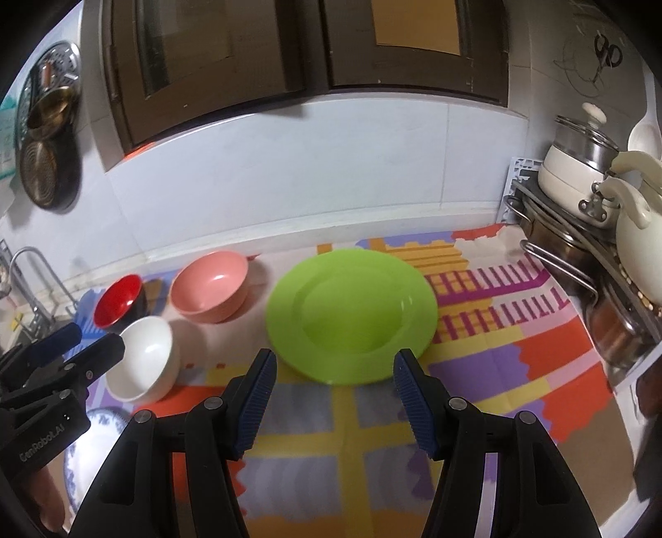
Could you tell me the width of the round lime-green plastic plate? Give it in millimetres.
208 millimeters
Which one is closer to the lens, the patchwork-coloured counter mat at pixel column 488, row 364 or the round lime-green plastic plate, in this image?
the patchwork-coloured counter mat
